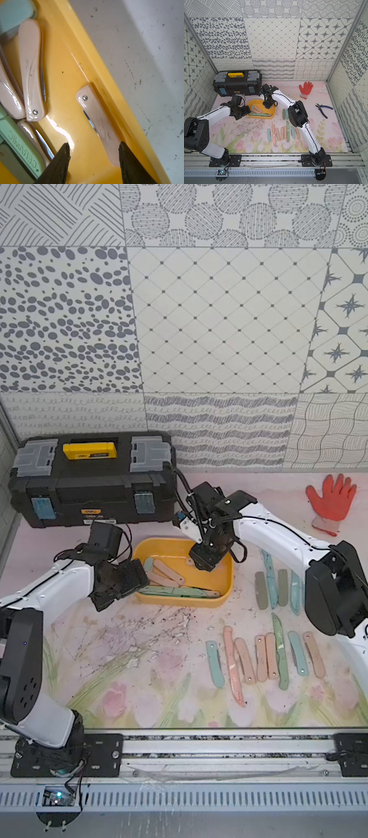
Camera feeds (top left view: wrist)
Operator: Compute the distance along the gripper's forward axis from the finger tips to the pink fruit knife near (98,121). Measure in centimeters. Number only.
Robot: 2.7
